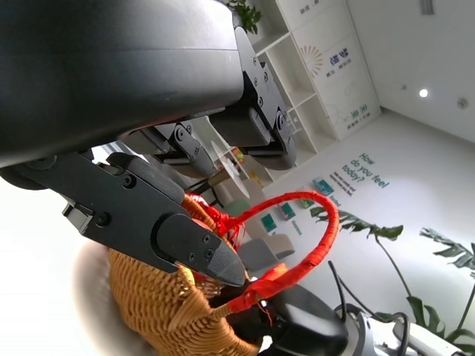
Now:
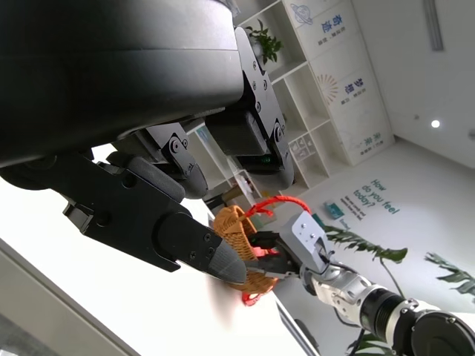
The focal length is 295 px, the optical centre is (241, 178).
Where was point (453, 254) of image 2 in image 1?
[444, 225]
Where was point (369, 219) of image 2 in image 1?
[359, 195]
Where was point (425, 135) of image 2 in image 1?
[413, 105]
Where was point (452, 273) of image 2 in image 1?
[448, 247]
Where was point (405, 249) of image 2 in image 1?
[401, 226]
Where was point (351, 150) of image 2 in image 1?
[338, 125]
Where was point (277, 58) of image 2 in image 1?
[258, 29]
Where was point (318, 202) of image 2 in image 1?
[306, 180]
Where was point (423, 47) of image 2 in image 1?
[411, 12]
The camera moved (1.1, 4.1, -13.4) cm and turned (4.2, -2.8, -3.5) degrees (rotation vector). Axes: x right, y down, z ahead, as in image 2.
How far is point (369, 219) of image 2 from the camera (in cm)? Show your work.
In image 1: (359, 195)
Lens distortion: small
With the camera's turn undone = (359, 195) rotated by (-4.2, 2.8, 3.5) degrees = (375, 225)
Disparity in x = 375 − 369 = 6 px, too small to triangulate
Depth by eye ≈ 335.2 cm
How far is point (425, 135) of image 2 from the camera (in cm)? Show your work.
In image 1: (413, 105)
Lens distortion: small
With the camera's turn undone = (413, 105) rotated by (-4.2, 2.8, 3.5) degrees = (434, 137)
Disparity in x = 434 − 425 = 9 px, too small to triangulate
Depth by eye ≈ 348.9 cm
